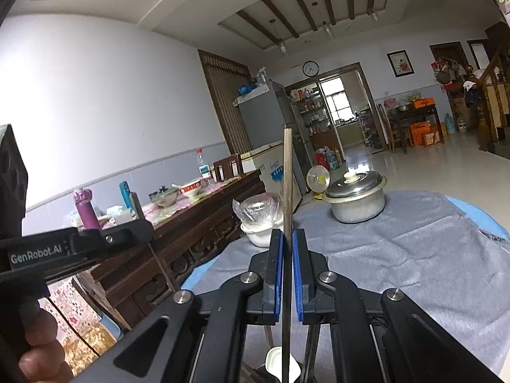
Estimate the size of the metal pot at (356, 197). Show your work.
Actual size ≈ 15.6 cm
Edges: (354, 223), (355, 172)
Size in the image = √((355 - 354)² + (223 - 172)²) = 51 px
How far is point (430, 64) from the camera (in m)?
3.476
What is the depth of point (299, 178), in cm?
310.4
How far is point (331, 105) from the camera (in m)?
4.681
